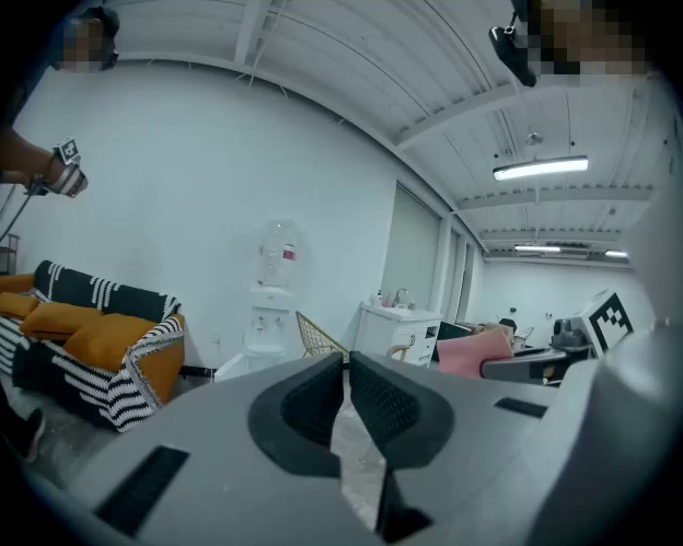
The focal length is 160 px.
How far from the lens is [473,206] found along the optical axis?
2473mm

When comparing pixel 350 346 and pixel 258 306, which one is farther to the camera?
pixel 350 346

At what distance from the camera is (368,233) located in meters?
1.737

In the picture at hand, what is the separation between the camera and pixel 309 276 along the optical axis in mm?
1415

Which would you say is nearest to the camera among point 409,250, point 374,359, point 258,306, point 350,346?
point 374,359

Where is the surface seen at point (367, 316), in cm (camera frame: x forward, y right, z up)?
(166.8, 26.7, -45.5)

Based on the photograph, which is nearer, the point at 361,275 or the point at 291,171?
the point at 291,171

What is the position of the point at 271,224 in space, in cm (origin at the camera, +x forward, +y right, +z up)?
(106.5, -47.9, 33.3)

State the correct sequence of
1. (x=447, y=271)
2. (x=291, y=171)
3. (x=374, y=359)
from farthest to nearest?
(x=447, y=271) > (x=291, y=171) > (x=374, y=359)

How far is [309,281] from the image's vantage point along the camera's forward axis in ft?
4.638

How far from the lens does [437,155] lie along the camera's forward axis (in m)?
1.784

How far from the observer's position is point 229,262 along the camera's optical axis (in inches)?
42.77

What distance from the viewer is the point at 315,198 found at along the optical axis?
1401 mm

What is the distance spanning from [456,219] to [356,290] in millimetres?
2960

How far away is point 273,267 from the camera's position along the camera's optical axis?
1.061 metres

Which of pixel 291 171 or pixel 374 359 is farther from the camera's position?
pixel 291 171

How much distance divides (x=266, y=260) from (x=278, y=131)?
1.198 meters

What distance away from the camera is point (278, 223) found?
107.0 centimetres

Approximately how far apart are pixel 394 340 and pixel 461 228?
3245mm

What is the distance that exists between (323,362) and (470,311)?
502.5 centimetres

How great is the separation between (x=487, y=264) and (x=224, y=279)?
6028 mm

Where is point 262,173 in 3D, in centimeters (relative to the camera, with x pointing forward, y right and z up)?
(114.5, -64.3, 81.0)

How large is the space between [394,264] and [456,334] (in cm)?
123.0
